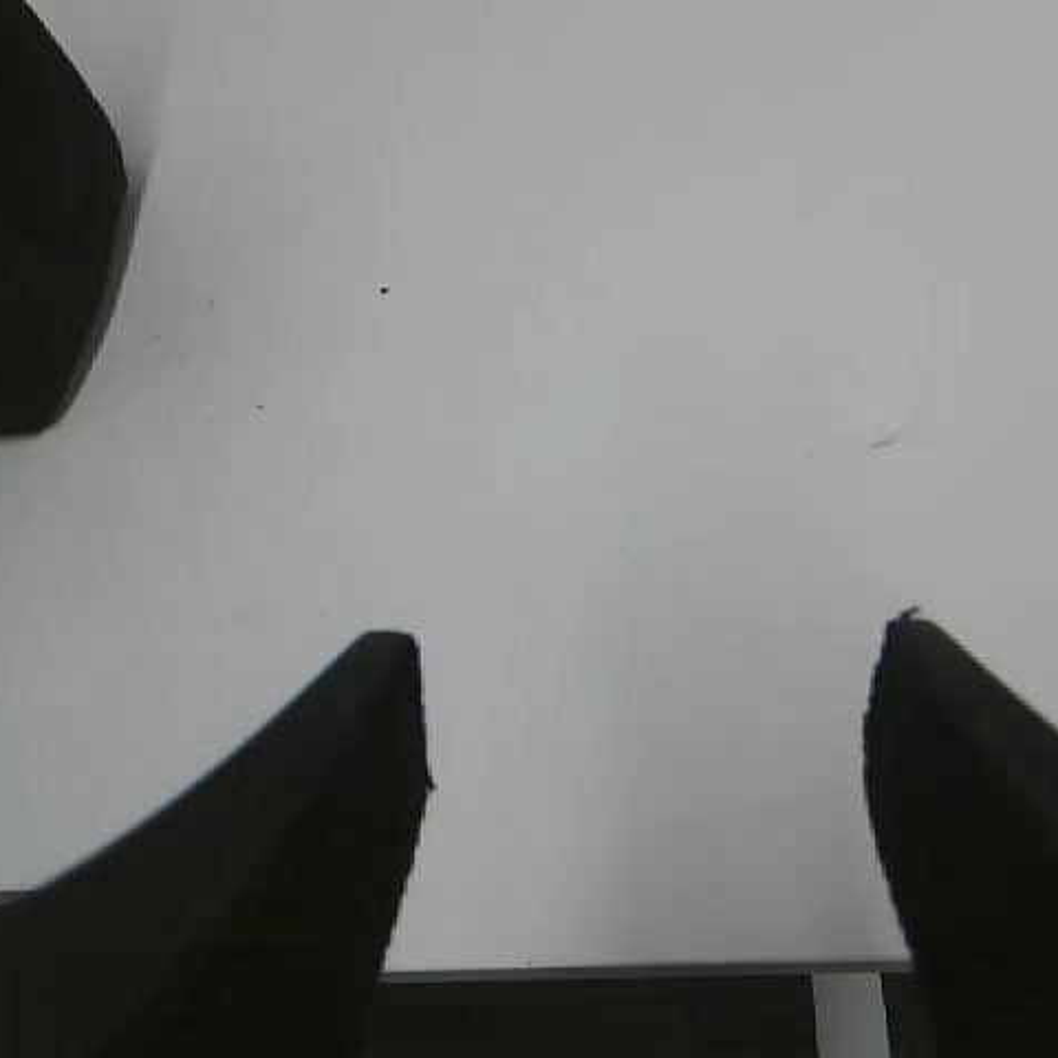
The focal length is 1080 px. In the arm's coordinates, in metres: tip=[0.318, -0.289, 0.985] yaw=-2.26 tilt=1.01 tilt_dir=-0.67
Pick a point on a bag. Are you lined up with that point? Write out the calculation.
Bag: pixel (16, 221)
Spot straight below the gripper: (660, 1017)
Offset right in the image ≈ -0.230 m
Offset up in the image ≈ 0.259 m
Image right, in the arm's axes = (cos(yaw), sin(yaw)) = (cos(-2.26), sin(-2.26)) = (-0.636, -0.772)
Image up, in the arm's axes = (-sin(yaw), cos(yaw)) = (0.772, -0.636)
Move = offset right × image right + offset up × image up = -0.230 × (-0.636, -0.772) + 0.259 × (0.772, -0.636) = (0.346, 0.013) m
New position = tip + move = (0.318, -0.289) + (0.346, 0.013) = (0.664, -0.276) m
Length of the move = √(0.346² + 0.013²) = 0.346 m
Lined up (within 0.02 m)? 0.346 ≥ 0.02, so no
